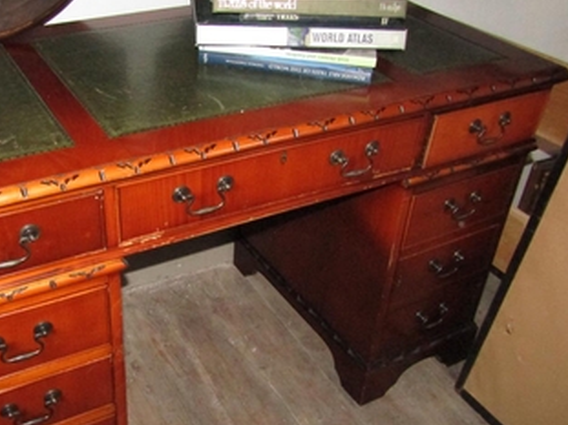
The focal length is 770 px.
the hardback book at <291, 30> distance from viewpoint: 5 feet
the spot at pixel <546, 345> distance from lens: 5 feet
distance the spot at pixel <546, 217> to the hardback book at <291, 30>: 2 feet
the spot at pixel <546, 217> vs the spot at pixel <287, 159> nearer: the spot at pixel <287, 159>
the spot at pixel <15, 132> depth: 4 feet
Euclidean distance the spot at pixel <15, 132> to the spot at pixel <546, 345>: 4 feet
